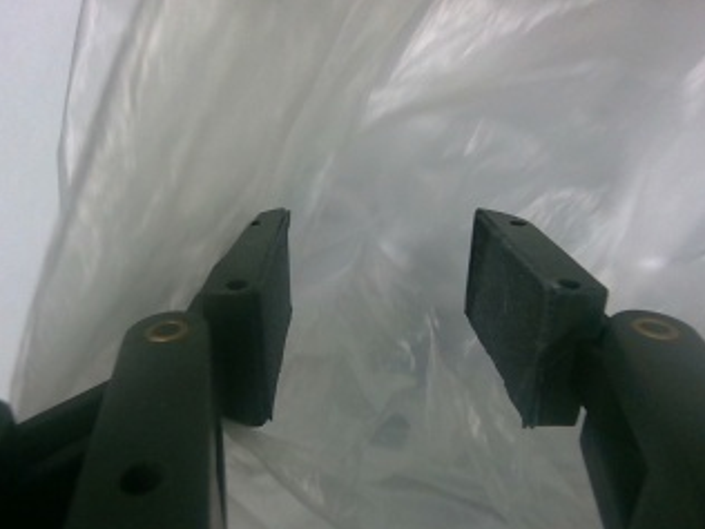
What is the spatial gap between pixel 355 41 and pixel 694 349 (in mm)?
121

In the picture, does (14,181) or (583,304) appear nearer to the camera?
(583,304)

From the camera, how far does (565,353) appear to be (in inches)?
3.14

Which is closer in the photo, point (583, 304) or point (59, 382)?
point (583, 304)

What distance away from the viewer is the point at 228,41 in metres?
0.159

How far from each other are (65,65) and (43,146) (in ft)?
0.098

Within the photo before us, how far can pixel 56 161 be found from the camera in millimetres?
169

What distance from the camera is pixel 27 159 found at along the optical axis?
172 mm

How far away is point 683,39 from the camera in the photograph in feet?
0.401

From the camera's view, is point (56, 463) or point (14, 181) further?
point (14, 181)

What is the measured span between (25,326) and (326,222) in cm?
11.4

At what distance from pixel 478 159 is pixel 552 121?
0.023 meters

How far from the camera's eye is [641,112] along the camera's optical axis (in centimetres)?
12.6

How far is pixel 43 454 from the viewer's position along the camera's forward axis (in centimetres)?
6.3

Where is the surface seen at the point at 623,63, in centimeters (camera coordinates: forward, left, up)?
(12.7, -7.1, 5.3)

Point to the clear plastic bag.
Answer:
(500, 130)

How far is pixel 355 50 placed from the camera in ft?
0.481

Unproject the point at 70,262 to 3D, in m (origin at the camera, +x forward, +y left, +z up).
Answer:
(0.165, 0.097, 0.001)
